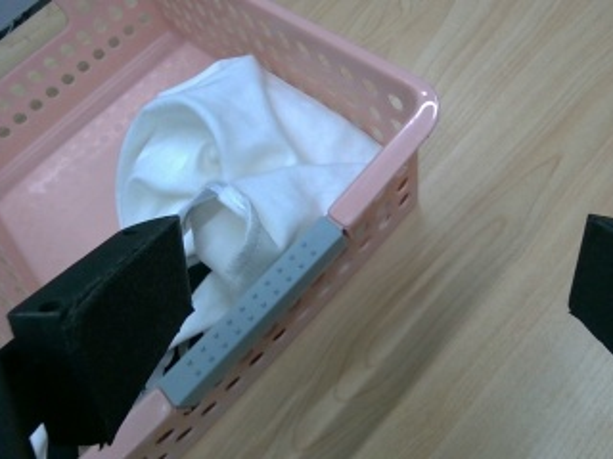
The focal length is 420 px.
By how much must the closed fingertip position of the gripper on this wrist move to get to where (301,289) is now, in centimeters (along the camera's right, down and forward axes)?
(-2.2, 1.4, 3.7)

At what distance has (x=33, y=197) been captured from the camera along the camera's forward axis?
32.0 centimetres

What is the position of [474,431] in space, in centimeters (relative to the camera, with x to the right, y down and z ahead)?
(7.5, 9.0, 17.8)

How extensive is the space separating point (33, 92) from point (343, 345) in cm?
29.5

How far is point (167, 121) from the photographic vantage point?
20.3 centimetres

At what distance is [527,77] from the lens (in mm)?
242

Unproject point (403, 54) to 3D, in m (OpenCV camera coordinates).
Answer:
(0.066, -0.119, 0.277)

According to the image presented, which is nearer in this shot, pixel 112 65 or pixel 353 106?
pixel 353 106

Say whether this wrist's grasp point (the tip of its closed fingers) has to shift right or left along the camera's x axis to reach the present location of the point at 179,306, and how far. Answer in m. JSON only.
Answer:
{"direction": "left", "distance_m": 0.046}

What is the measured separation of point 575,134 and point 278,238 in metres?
0.183

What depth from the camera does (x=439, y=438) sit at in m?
0.181

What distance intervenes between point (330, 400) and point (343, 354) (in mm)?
23

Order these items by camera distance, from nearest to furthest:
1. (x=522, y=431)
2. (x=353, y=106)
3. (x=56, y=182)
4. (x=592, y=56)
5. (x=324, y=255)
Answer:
(x=324, y=255) < (x=522, y=431) < (x=353, y=106) < (x=592, y=56) < (x=56, y=182)

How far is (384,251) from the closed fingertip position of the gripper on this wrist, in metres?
0.114

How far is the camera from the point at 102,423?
6.8cm

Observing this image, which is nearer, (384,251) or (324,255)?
(324,255)

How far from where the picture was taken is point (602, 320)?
7.7 centimetres

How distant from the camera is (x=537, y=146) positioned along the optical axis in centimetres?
22.2

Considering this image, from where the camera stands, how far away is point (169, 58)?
34.4cm

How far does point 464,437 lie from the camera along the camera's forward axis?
178mm

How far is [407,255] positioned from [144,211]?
0.132 metres

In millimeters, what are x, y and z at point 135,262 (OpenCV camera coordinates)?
(-30, 6, 76)

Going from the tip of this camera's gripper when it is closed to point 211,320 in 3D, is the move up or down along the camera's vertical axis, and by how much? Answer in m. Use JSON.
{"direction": "down", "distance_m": 0.029}

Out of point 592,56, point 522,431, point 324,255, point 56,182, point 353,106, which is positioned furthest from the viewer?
point 56,182

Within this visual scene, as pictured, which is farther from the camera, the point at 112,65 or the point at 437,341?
the point at 112,65

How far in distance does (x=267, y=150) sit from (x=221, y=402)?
4.73 inches

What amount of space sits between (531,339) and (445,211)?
78mm
